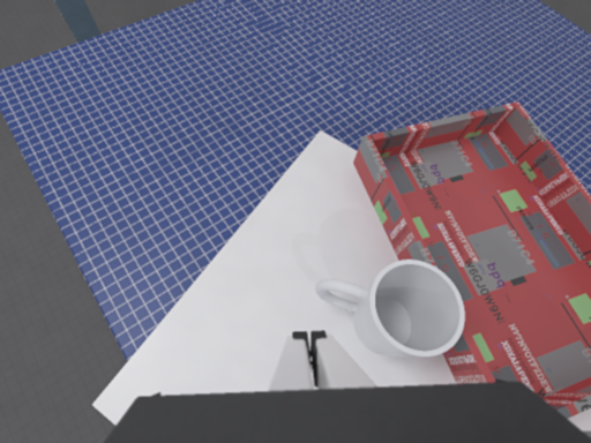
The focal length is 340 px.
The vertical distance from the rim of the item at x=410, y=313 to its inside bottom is 8.5 cm.
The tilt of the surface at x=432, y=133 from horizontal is 89 degrees.
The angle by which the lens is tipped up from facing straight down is 26 degrees.
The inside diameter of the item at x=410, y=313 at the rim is 6.8 cm.
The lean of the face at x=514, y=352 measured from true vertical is 90 degrees.
